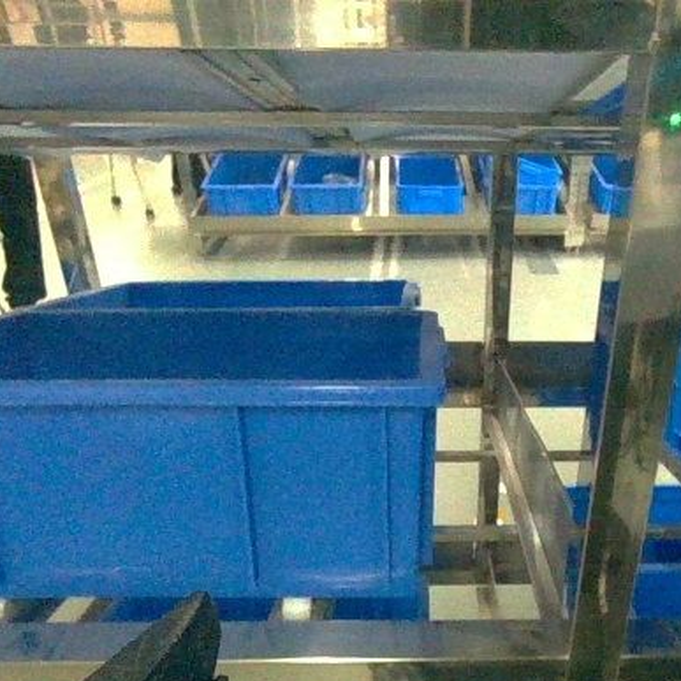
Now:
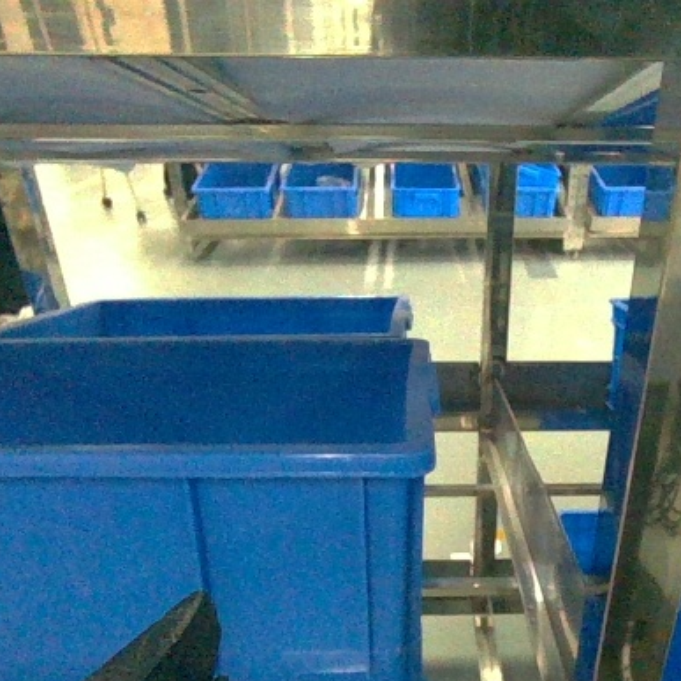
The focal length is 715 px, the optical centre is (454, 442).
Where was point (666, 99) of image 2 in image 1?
[629, 86]
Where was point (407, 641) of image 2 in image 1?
[420, 557]
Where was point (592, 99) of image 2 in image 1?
[577, 89]
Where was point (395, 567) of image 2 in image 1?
[411, 488]
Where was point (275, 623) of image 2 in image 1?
[307, 539]
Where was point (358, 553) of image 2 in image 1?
[379, 475]
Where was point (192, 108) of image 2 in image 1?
[242, 96]
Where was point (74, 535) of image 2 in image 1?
[139, 459]
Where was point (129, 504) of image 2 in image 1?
[187, 430]
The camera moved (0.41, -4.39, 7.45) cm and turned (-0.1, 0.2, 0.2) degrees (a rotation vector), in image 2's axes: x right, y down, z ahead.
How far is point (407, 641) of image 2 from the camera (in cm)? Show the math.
In image 1: (420, 557)
Lens distortion: small
Without the rotation = (420, 557) rotated by (0.1, -0.2, -0.2) degrees = (418, 556)
Parallax in y = 556 - 641 = -85 px
Pixels from centre = 556 - 442 = 114 px
Depth = (focal length * move down - pixels from centre * move ahead) / parallax = (715 * (-4.39) - 114 * 7.45) / (-85) = (-3138.85 - 849.3) / (-85) = -3988.15 / (-85) = 46.9 cm
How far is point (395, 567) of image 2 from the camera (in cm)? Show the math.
In image 1: (411, 488)
Lens distortion: small
Without the rotation = (411, 488) rotated by (0.1, -0.2, -0.2) degrees = (409, 487)
Parallax in y = 487 - 567 = -80 px
Pixels from centre = 487 - 442 = 45 px
Depth = (focal length * move down - pixels from centre * move ahead) / parallax = (715 * (-4.39) - 45 * 7.45) / (-80) = (-3138.85 - 335.25) / (-80) = -3474.1 / (-80) = 43.4 cm
